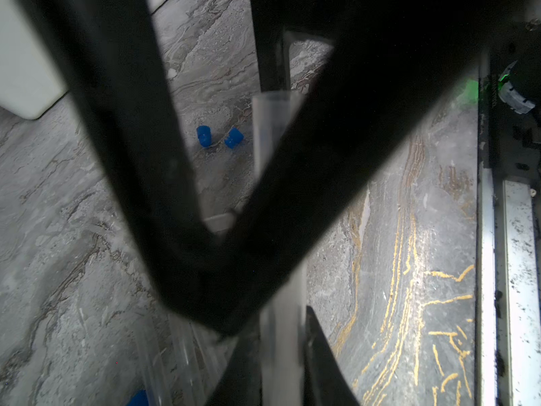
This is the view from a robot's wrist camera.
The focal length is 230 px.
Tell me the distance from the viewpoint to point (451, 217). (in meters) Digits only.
0.199
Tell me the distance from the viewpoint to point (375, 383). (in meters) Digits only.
0.173
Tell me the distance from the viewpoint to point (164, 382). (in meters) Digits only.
0.205
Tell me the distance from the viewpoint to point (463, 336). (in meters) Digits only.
0.170
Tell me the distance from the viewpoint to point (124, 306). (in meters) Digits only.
0.235
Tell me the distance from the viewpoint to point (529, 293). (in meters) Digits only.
0.169
